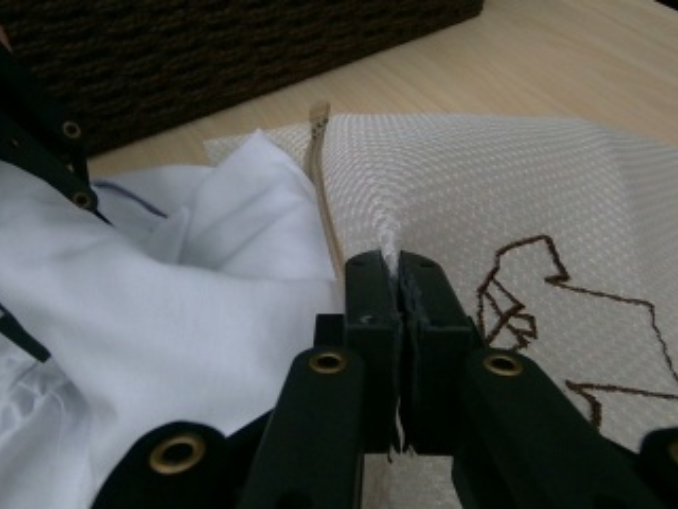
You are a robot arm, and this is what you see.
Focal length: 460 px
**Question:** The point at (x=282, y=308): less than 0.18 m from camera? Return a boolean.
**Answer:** true

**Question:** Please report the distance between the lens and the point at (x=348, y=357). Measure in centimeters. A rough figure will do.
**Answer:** The depth is 7 cm.

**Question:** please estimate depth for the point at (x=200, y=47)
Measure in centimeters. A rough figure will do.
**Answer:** About 27 cm.

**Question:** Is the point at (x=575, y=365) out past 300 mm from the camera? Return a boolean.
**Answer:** false

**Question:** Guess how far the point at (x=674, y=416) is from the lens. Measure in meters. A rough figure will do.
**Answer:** Its depth is about 0.17 m.

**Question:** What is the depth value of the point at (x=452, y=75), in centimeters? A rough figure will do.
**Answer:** It's about 32 cm away.

